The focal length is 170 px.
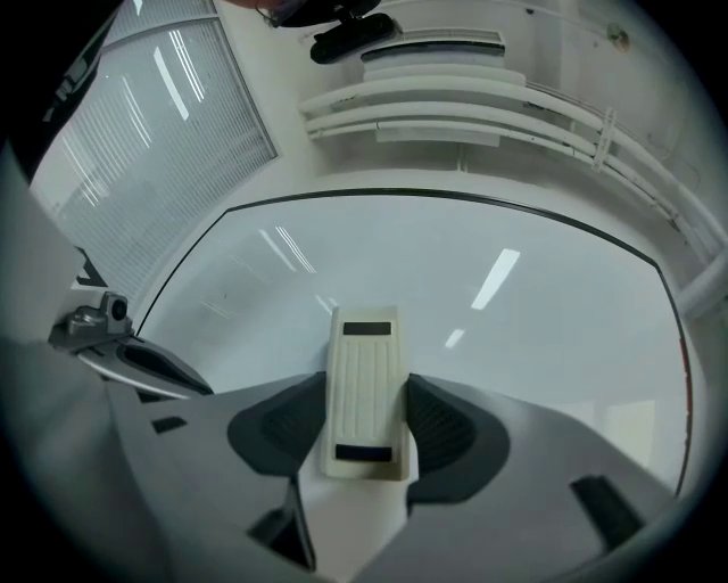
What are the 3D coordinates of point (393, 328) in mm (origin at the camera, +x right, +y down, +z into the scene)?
(17, 24, 105)

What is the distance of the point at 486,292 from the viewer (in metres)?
0.148

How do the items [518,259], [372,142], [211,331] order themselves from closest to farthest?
1. [518,259]
2. [211,331]
3. [372,142]

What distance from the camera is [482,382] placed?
11.0 cm

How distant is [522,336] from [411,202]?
235mm

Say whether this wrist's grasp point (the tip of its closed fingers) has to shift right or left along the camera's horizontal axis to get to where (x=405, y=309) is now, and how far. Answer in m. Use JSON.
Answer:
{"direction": "right", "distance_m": 0.044}

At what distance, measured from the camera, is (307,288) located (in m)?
0.199

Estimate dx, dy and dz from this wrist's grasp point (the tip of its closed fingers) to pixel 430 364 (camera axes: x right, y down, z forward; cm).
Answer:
(5.9, 0.7, 2.1)

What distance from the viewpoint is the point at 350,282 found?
7.44 inches

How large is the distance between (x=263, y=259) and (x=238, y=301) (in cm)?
8.0

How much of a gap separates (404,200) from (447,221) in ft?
0.277

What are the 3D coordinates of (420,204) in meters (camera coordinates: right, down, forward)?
(0.085, -0.133, 0.245)

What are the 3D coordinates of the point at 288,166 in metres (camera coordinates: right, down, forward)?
(-0.566, -0.905, 1.040)

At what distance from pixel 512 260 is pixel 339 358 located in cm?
20.7

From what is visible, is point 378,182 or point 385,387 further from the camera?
point 378,182

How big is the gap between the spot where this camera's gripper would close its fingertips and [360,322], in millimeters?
33

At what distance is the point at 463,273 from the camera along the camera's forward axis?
0.165m

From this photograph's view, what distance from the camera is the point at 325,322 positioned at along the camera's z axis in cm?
16.9

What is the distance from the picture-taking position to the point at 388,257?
19.7cm

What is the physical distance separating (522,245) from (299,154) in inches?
60.04

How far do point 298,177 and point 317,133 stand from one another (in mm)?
388

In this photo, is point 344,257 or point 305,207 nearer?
point 344,257

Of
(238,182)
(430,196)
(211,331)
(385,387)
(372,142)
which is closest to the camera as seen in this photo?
(385,387)

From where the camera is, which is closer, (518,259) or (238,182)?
(518,259)

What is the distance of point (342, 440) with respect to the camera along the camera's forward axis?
0.081 m

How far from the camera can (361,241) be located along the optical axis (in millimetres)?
223

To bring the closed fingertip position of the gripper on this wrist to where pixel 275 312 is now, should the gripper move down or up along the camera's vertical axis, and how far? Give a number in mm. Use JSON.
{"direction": "up", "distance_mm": 26}
